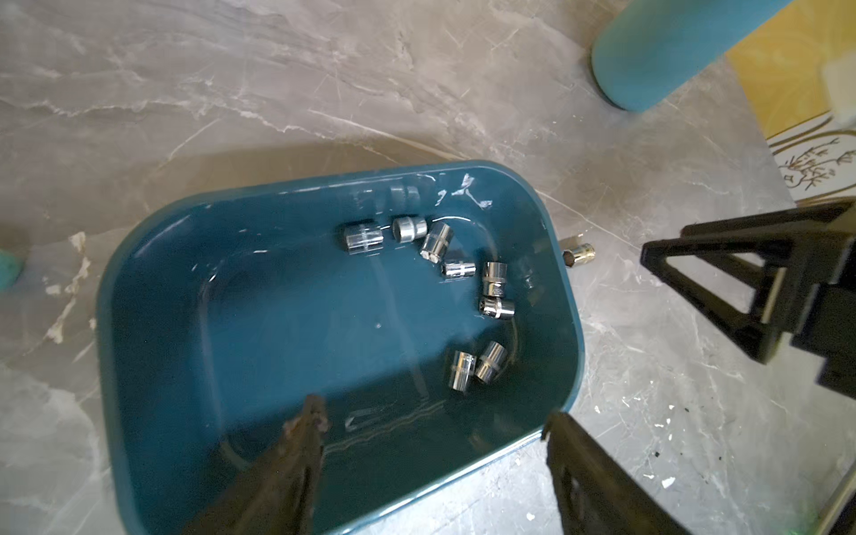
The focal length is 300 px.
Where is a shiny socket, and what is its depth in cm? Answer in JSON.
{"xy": [462, 359], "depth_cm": 23.4}
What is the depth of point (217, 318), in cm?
20.1
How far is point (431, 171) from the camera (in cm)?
19.5
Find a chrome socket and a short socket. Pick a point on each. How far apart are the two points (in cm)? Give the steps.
Chrome socket: at (495, 353), depth ≈ 24.4 cm
Short socket: at (438, 238), depth ≈ 25.1 cm
Gap across the image ≈ 9.9 cm
Depth gap = 25.1 - 24.4 = 0.7 cm
Distance = √(gap across the image² + depth gap²) = √(9.9² + 0.7²) = 9.9 cm
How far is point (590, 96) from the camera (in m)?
0.360
